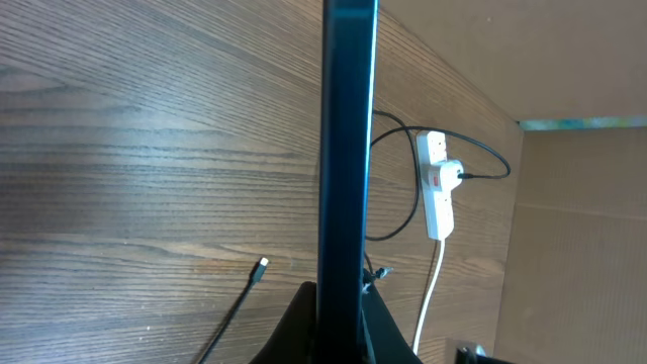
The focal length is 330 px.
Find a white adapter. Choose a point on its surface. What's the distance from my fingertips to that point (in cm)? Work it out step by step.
Where the fingertips would meet: pixel (321, 298), depth ≈ 9.5 cm
White adapter: pixel (441, 170), depth ≈ 55.0 cm
Forward = object depth - fingertip depth = 55.0 - 9.5 = 45.5 cm
Right of the fingertips ≈ 19.7 cm
Down from the fingertips ≈ -5.4 cm
Straight-line distance = √(forward² + right² + down²) = √(45.5² + 19.7² + (-5.4)²) = 49.9 cm
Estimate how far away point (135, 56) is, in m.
0.29
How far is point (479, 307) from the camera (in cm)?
80.6
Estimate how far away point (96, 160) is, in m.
0.28
